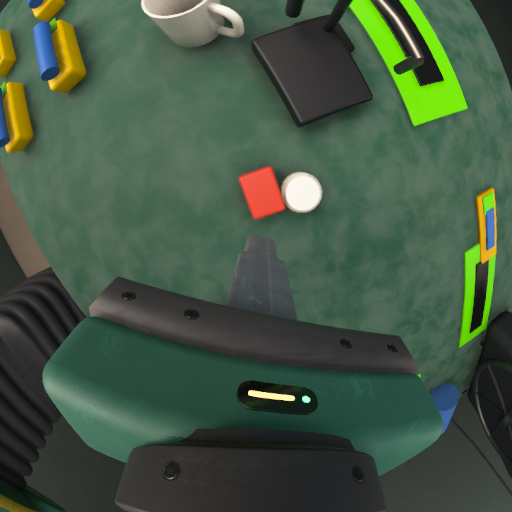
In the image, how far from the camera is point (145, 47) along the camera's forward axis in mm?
201

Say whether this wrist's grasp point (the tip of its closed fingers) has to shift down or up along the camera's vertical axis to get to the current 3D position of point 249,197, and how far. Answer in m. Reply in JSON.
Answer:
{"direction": "up", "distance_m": 0.062}

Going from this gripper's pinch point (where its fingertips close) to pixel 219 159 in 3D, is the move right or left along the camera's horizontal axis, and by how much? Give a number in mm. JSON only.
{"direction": "left", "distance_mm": 46}

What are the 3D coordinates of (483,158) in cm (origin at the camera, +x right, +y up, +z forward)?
(37.6, 16.1, 24.0)

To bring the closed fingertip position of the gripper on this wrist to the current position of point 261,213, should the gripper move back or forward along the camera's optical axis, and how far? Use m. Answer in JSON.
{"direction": "forward", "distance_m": 0.084}

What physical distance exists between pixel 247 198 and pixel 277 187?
0.036 m

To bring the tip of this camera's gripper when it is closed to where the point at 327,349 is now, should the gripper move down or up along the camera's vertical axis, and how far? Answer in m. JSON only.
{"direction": "down", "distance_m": 0.033}

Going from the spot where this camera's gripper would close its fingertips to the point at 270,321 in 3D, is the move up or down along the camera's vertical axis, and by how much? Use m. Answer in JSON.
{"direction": "down", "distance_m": 0.025}

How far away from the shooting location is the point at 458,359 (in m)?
0.423

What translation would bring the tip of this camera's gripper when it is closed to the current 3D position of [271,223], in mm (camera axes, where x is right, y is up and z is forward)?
(17, 37, 111)

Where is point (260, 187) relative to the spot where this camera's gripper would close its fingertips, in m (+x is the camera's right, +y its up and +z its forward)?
(0.003, 0.072, 0.072)

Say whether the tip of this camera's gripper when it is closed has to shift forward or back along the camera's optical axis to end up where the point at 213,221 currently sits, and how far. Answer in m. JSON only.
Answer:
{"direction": "forward", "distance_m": 0.111}

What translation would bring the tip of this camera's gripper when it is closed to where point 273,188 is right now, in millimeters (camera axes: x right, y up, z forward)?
(17, 71, 73)

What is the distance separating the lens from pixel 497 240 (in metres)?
0.294

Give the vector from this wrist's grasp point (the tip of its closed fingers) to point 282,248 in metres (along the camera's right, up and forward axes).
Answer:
(0.033, 0.006, 0.124)

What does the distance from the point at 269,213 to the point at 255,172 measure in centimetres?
5.0

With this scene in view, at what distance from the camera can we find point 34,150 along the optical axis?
0.805 feet

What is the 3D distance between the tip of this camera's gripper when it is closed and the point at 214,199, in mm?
131

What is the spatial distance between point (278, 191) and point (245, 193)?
3.7cm

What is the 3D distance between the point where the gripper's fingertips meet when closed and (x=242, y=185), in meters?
0.105
